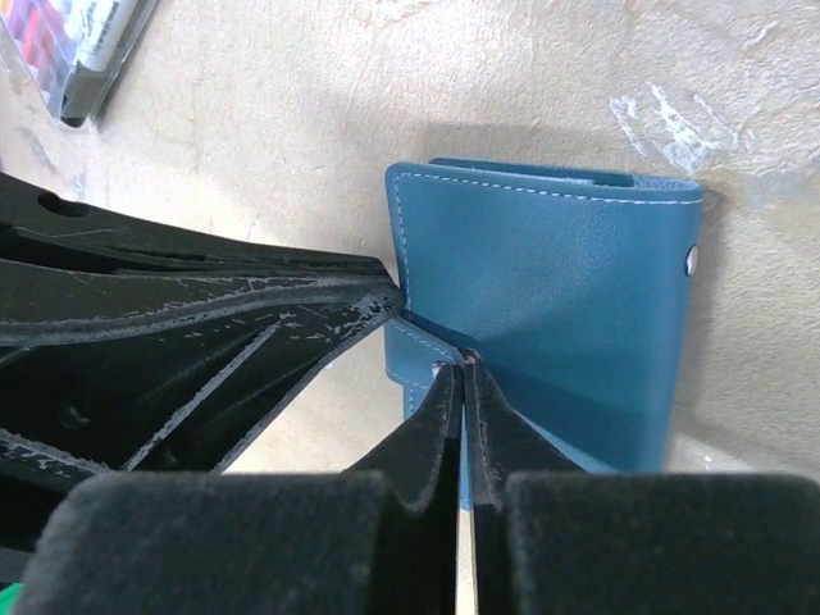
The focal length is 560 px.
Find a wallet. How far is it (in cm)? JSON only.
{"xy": [549, 250], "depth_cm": 12.8}
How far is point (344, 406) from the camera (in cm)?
22.3
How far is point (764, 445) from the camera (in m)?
0.131
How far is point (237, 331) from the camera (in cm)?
13.2
